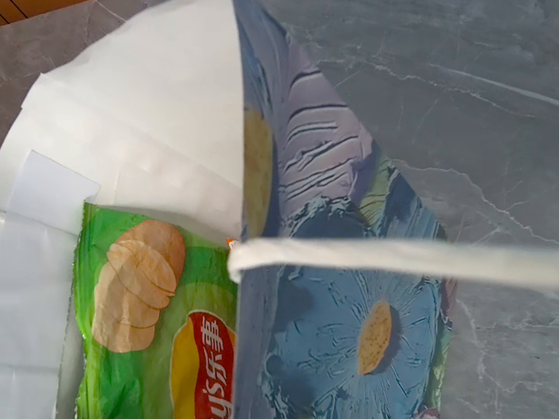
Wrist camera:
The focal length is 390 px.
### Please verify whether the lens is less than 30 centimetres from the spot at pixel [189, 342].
Yes

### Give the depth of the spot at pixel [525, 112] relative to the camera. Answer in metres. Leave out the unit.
0.382

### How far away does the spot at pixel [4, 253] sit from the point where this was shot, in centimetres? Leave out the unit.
17.8

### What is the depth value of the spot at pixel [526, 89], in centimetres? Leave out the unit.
38.9

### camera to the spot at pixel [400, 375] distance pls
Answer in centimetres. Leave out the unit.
19.3

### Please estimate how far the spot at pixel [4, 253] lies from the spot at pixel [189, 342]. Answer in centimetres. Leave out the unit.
10.4

